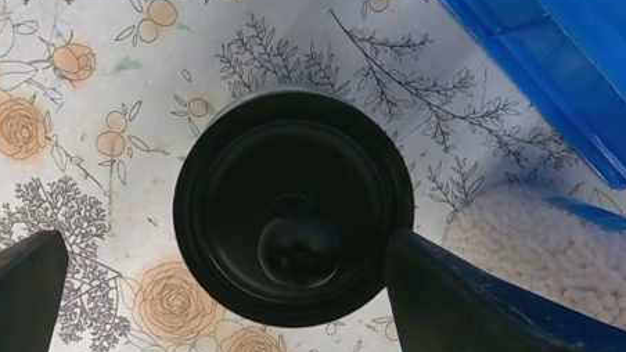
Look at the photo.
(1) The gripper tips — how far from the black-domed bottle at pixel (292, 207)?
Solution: 1.9 centimetres.
